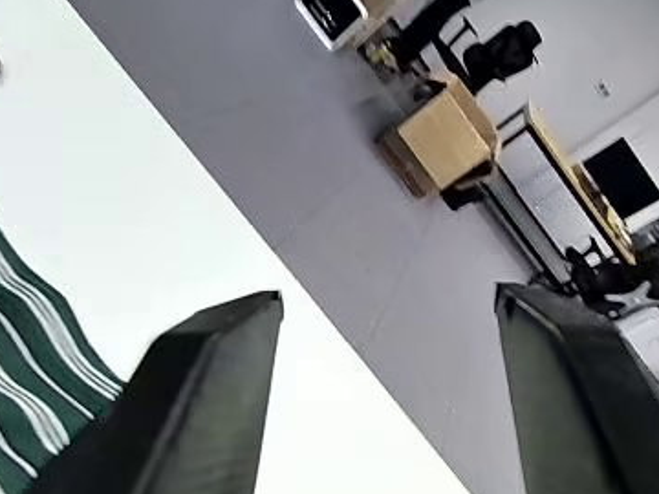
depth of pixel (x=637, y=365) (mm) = 63
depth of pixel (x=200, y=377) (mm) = 71
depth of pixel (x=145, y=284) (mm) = 377
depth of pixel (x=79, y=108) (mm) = 419
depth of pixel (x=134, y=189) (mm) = 414
